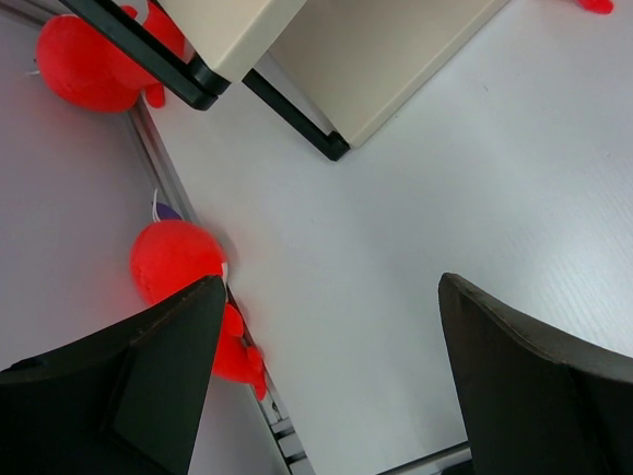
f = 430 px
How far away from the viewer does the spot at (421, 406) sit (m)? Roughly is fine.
I'd say 0.41 metres.
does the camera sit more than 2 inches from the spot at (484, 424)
yes
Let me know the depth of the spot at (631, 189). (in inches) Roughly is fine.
13 inches.
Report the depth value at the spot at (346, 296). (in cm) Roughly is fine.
It's 44 centimetres away.
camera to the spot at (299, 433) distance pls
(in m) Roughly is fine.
That's 0.47 metres.
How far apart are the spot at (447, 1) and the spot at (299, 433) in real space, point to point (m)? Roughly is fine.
That's roughly 0.46 metres.
